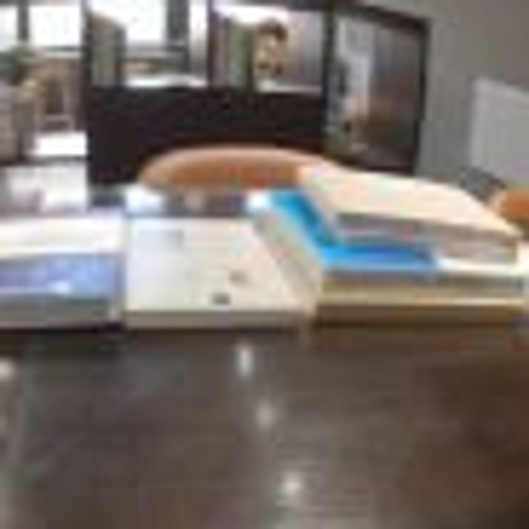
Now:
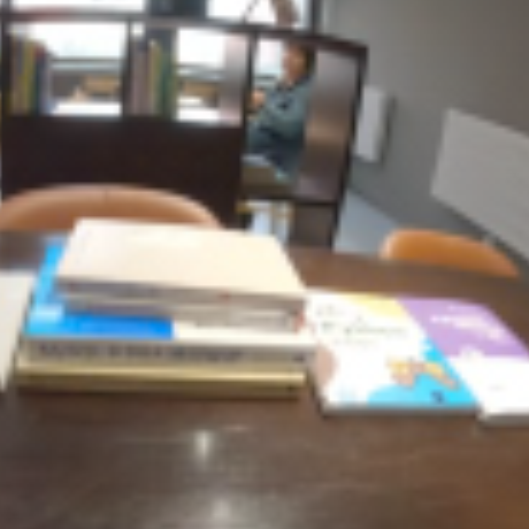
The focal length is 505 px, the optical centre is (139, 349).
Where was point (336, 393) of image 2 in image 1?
out of view
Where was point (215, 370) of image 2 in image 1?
[470, 297]
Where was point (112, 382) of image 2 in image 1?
[397, 310]
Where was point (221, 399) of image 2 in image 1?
[475, 324]
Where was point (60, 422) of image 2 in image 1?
[373, 348]
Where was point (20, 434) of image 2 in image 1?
[347, 361]
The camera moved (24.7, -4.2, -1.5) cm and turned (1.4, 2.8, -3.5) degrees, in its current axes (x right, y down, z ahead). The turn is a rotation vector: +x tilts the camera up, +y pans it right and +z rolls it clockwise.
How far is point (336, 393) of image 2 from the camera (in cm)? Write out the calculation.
Same point in image 1: out of view, so can't triangulate
Depth by eye ≈ 46.4 cm
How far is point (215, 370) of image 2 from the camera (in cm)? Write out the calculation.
Same point in image 1: (470, 297)
Lens distortion: too large to triangulate
Depth by eye ≈ 46.2 cm
